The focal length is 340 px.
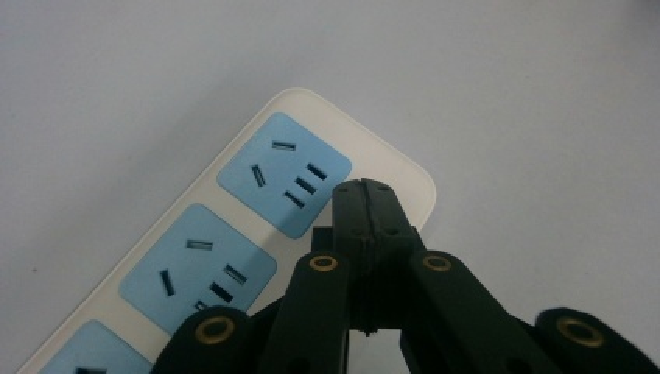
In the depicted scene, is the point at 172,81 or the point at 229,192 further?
the point at 172,81

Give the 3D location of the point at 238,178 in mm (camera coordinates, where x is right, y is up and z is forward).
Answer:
(-30, 3, 111)

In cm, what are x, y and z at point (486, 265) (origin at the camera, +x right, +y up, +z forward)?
(6.7, -3.4, 14.5)

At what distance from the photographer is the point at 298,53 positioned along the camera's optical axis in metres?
0.164

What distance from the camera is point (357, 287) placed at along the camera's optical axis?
0.252ft

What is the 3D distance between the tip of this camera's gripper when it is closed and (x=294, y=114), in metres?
0.041

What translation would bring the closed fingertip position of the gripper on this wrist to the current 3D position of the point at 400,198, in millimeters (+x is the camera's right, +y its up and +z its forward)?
(15, 3, 5)

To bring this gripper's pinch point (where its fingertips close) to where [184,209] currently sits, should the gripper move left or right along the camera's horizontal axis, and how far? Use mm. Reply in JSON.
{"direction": "left", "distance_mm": 56}

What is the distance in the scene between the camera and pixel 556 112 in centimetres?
17.3

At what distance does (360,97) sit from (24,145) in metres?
0.143

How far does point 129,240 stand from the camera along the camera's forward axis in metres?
0.130

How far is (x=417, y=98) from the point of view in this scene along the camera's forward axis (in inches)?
6.50

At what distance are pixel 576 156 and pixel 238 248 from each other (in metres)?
0.167

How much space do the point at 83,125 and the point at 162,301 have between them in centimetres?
9.1

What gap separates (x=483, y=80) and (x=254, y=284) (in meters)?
0.150

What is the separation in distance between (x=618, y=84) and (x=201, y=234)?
22.5cm

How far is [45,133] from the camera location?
13.8cm

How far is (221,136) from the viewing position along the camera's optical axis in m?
0.147

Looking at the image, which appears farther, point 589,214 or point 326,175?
point 589,214

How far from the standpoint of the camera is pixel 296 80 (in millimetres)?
160

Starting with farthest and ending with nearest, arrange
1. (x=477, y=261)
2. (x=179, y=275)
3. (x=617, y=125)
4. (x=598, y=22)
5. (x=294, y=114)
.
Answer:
(x=598, y=22), (x=617, y=125), (x=477, y=261), (x=294, y=114), (x=179, y=275)

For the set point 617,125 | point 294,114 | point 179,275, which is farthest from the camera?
point 617,125

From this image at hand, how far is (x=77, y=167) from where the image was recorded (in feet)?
0.443

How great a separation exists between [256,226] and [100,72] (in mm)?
108

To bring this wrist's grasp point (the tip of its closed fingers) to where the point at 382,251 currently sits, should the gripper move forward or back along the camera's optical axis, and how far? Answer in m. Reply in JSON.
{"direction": "back", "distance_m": 0.037}

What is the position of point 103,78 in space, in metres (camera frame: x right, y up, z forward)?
(-0.100, 0.048, 0.148)

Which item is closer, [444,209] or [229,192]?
[229,192]
